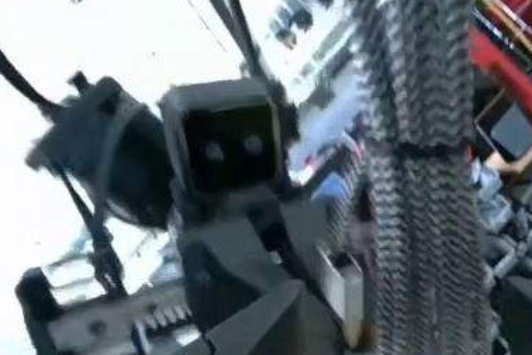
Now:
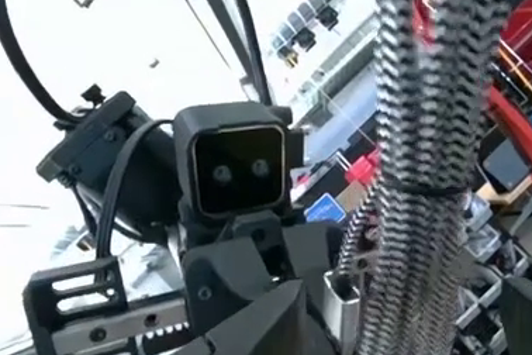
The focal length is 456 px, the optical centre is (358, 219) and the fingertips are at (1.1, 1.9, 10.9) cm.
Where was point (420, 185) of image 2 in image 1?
[402, 145]
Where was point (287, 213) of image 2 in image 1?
[286, 191]
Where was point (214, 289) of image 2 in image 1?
[212, 272]
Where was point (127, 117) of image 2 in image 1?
[113, 102]
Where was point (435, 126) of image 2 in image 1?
[409, 72]
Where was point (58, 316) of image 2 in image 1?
[55, 310]
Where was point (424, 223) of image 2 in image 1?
[416, 192]
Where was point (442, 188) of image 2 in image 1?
[429, 147]
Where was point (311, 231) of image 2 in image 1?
[310, 209]
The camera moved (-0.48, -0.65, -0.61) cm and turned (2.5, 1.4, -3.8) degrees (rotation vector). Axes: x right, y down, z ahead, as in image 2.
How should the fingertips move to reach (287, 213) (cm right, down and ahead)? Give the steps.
In image 1: (286, 191)
Lens distortion: small
With the camera's turn undone = (286, 191) rotated by (-2.5, -1.4, 3.8) degrees = (276, 206)
Parallax in x = 276 - 287 = -11 px
Pixels from centre = 276 - 358 = -82 px
Depth = (focal length · move right - pixels from centre · move ahead) / parallax = (456 · (-0.48) - (-82) · (-0.61)) / (-11) = (-218.88 - 50.02) / (-11) = -268.9 / (-11) = 24.4 cm
Right of the camera = (x - centre x) · depth / focal length = (287 - 358) · 24.4 / 456 = -3.8 cm
Down from the camera = (y - centre y) · depth / focal length = (213 - 219) · 24.4 / 456 = -0.3 cm
Offset = (right, down, depth) - fingertips = (-3.8, -0.3, 24.4) - (1.1, 1.9, 10.9) = (-4.9, -2.2, 13.5) cm
Is that point where the fingertips would close? no
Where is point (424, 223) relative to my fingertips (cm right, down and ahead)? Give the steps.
In image 1: (416, 192)
Lens distortion: small
With the camera's turn undone = (416, 192) rotated by (-2.5, -1.4, 3.8) degrees = (406, 215)
Parallax in x = 406 - 424 = -18 px
Pixels from centre = 406 - 358 = 48 px
Depth = (focal length · move right - pixels from centre · move ahead) / parallax = (456 · (-0.48) - 48 · (-0.61)) / (-18) = (-218.88 - (-29.28)) / (-18) = -189.6 / (-18) = 10.5 cm
Right of the camera = (x - centre x) · depth / focal length = (424 - 358) · 10.5 / 456 = 1.5 cm
Down from the camera = (y - centre y) · depth / focal length = (223 - 219) · 10.5 / 456 = 0.1 cm
Offset = (right, down, depth) - fingertips = (1.5, 0.1, 10.5) - (1.1, 1.9, 10.9) = (0.4, -1.8, -0.4) cm
Is that point where the fingertips would close? maybe
